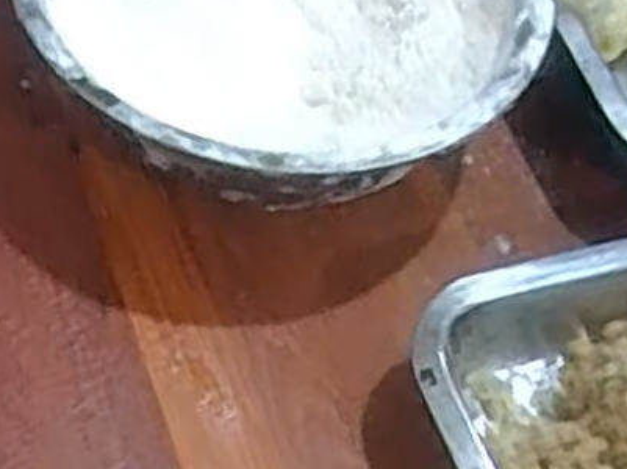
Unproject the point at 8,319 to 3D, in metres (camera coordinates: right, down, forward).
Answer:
(-0.125, 0.035, 0.466)

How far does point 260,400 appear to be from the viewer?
0.463 m

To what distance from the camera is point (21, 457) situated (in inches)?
17.08

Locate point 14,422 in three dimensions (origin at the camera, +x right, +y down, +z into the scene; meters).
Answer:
(-0.116, 0.073, 0.442)

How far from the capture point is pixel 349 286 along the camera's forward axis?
50.0 centimetres

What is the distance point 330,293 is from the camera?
49.7 centimetres

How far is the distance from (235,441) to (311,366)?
0.149 feet

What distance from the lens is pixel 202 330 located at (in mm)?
478

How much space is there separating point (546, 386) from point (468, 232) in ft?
0.264

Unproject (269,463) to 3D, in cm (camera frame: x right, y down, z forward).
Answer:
(-1.7, 8.9, 45.0)

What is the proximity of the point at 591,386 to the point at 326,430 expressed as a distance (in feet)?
0.336

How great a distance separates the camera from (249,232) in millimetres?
518

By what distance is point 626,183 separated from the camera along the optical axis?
0.562 meters

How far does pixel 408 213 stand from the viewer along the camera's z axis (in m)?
0.520

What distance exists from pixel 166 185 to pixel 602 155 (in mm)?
208

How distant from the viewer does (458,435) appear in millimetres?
415
